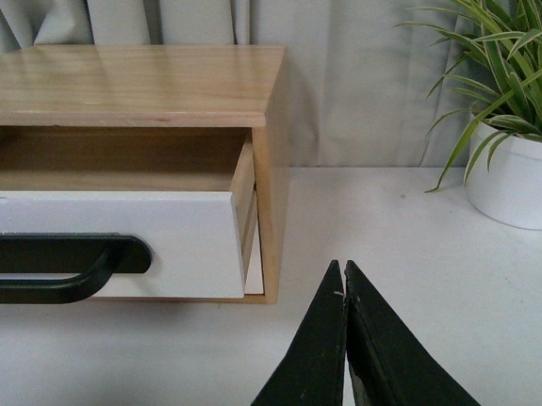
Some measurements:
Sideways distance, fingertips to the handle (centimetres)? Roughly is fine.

11 to the left

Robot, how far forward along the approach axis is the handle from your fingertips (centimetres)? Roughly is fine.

9

